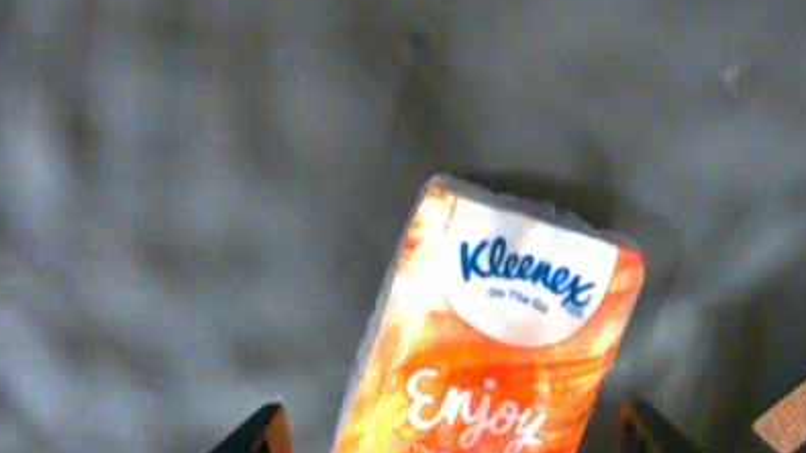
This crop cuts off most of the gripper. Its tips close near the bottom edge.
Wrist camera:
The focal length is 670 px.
Report fingertip-to-orange Kleenex tissue pack at (488, 378) range. I need it in centimeters.
Approximately 3.8 centimeters.
